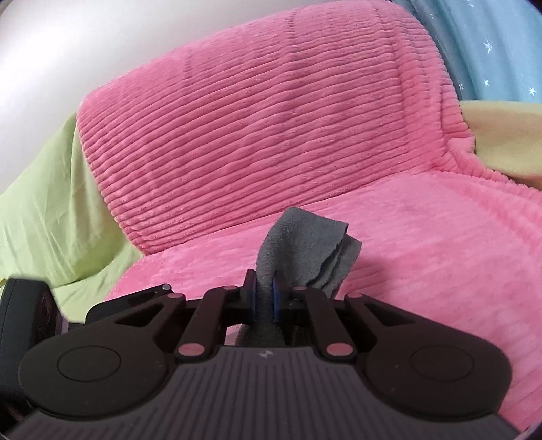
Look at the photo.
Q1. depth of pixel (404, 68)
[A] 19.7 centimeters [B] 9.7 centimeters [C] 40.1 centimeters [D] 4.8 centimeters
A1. [C]

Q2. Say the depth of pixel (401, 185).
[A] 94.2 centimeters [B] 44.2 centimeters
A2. [B]

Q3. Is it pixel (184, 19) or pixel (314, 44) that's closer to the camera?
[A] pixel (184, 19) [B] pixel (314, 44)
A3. [B]

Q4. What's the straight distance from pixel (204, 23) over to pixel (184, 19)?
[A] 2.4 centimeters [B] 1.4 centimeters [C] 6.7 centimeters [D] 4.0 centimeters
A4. [C]

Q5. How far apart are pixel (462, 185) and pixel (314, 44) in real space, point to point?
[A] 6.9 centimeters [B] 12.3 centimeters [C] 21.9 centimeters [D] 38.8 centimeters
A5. [D]

